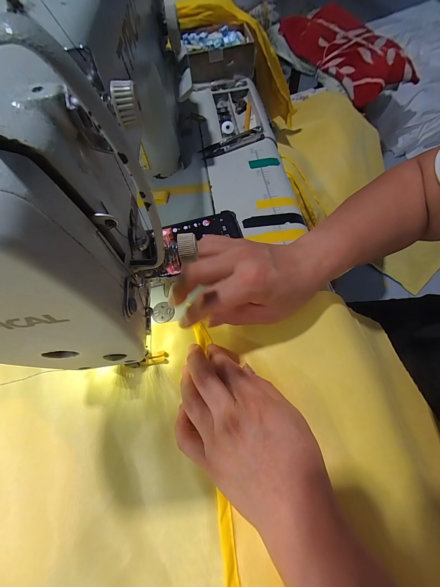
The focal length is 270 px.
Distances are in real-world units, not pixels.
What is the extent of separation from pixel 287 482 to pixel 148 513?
110 mm

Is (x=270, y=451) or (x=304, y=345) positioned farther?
(x=304, y=345)

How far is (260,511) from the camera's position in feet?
0.593

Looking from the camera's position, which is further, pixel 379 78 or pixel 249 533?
pixel 379 78

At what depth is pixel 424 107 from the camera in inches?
50.80

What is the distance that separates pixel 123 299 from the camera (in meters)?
0.123

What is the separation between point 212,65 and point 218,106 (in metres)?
0.079

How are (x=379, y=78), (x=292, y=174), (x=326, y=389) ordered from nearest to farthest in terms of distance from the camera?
(x=326, y=389), (x=292, y=174), (x=379, y=78)

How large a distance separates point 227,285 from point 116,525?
196 millimetres

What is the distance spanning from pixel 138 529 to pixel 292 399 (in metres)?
0.151

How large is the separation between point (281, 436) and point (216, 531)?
0.290 feet

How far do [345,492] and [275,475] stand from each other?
0.063 m

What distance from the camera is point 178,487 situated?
0.685 feet

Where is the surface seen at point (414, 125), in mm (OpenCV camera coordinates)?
(946, -816, 1296)

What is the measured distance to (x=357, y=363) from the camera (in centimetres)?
25.6

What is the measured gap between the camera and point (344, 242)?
25.5 cm

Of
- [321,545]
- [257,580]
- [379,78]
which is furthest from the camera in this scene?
[379,78]

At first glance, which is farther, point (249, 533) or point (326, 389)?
point (326, 389)

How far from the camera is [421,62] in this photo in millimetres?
1294

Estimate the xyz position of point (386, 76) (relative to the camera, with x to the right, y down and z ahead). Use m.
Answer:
(0.643, -0.841, 1.029)

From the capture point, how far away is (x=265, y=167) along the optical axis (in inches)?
15.06

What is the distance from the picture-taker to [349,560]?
153 millimetres

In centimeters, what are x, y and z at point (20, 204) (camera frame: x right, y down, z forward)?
(-5.6, -2.5, 7.5)
